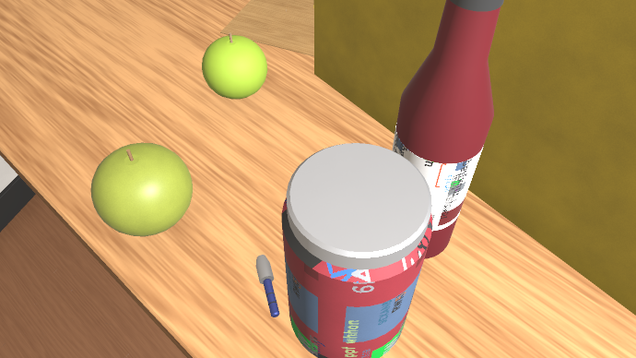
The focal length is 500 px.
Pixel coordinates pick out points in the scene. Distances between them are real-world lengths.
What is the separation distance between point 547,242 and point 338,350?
0.659ft

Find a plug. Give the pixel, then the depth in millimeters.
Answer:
[266, 281], 381 millimeters

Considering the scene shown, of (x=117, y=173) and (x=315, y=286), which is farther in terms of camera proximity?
(x=117, y=173)

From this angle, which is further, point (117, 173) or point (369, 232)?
point (117, 173)

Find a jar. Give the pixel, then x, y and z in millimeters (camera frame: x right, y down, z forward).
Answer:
(354, 249), at (18, 34, 245)

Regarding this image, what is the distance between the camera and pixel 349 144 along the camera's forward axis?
0.291 metres

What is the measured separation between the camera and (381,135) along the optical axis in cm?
49.5

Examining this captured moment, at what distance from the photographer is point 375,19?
16.99 inches

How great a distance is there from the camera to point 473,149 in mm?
312

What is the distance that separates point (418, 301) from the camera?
1.245 feet

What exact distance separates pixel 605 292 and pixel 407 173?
0.730ft

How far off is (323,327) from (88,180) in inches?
10.65

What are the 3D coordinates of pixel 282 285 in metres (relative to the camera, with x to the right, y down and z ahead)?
(-0.027, 0.081, 0.388)

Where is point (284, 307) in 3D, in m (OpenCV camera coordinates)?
(-0.025, 0.095, 0.377)

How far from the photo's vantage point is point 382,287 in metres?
0.263

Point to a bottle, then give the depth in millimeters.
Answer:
(454, 90), 283 millimeters

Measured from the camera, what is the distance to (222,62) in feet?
1.586

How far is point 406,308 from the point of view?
31.7 centimetres

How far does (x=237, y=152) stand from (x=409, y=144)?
0.209m
